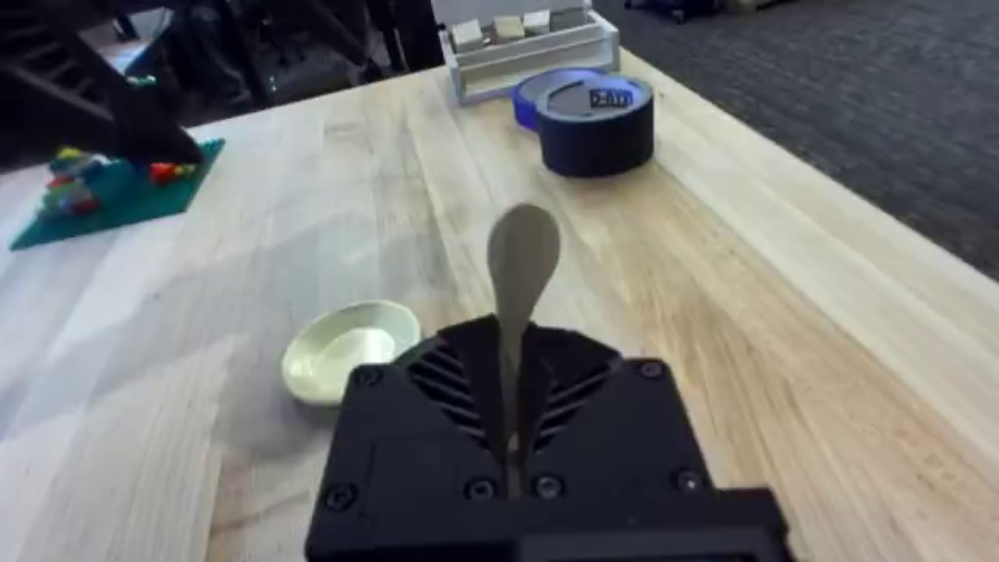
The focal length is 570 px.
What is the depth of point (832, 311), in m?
0.298
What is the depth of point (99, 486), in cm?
28.8
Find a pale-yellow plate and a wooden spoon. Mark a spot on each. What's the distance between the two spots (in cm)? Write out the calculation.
Pale-yellow plate: pixel (347, 347), depth ≈ 33.3 cm
Wooden spoon: pixel (520, 278), depth ≈ 17.4 cm
Offset across the image ≈ 10.6 cm
Depth offset = 33.3 - 17.4 = 15.9 cm
Straight-line distance = √(offset across the image² + depth offset²) = √(10.6² + 15.9²) = 19.1 cm
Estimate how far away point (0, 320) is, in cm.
42.8
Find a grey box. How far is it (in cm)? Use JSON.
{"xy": [526, 46], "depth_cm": 61.7}
